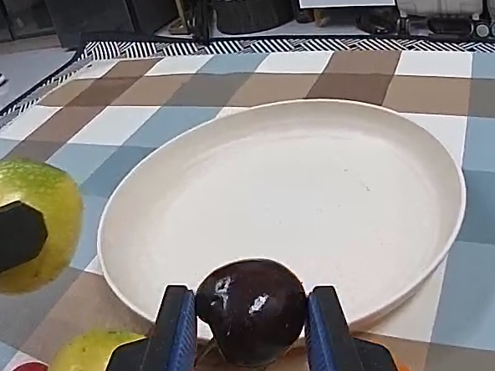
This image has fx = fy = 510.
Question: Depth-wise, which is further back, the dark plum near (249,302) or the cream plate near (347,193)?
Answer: The cream plate

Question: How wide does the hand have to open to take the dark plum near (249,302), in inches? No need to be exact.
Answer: 1 in

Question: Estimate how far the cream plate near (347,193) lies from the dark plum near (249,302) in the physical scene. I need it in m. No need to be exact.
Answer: 0.19 m

